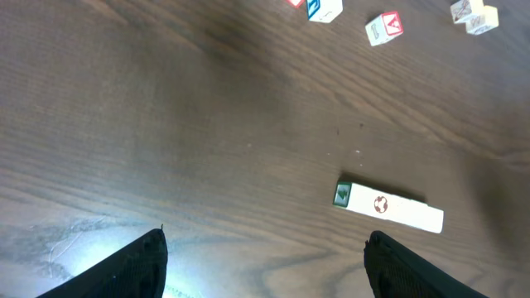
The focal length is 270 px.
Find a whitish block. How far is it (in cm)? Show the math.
Position in the image: (378, 204)
Edges: (386, 220), (393, 194)
Size in pixels = sqrt((393 - 386)**2 + (220 - 194)**2) = 27 px
Actual size ~ 3.1 cm
Depth = focal length * actual size / size in pixels = 270 * 3.1 / 27 = 31.0 cm
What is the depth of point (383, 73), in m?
0.368
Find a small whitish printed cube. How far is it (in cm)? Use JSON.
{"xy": [483, 23], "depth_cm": 41.0}
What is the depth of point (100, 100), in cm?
24.6
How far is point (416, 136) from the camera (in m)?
0.384
